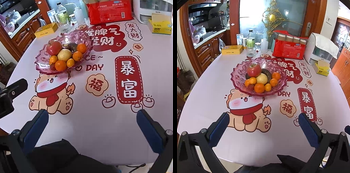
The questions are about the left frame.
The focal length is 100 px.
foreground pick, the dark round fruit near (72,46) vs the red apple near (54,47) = red apple
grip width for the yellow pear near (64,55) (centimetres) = 6
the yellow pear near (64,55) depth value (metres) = 0.40
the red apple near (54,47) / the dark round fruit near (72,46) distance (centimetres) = 10
